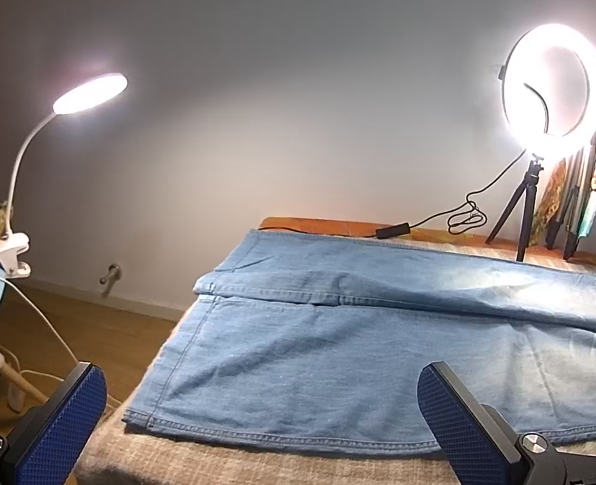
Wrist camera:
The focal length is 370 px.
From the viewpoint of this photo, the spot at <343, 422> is 295 mm away.
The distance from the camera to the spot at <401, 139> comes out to 654 mm.
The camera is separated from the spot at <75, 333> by 830 mm.
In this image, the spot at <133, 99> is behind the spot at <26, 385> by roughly 190 mm.
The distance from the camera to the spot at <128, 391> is 686 mm.
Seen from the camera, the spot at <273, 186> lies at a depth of 739 mm.
